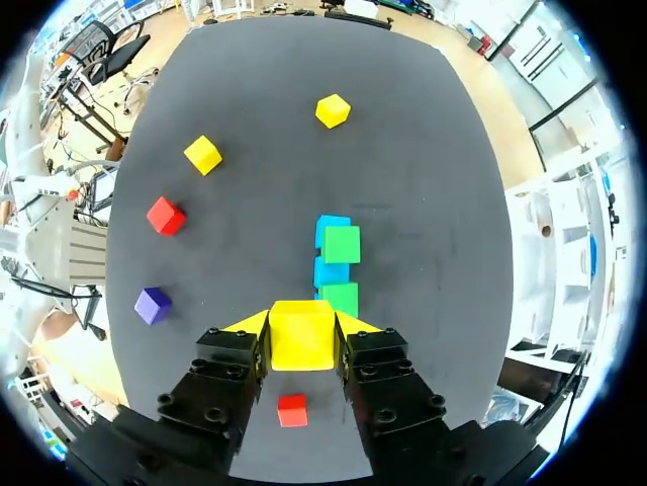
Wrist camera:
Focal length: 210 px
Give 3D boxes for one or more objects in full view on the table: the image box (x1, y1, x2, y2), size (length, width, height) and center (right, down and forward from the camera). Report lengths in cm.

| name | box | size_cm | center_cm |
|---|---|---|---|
| purple cube | [134, 288, 172, 325] | [3.6, 3.4, 3.2] | [-18.8, 7.4, 17.9] |
| red cube | [147, 196, 186, 236] | [3.7, 3.5, 3.0] | [-17.3, -2.8, 19.3] |

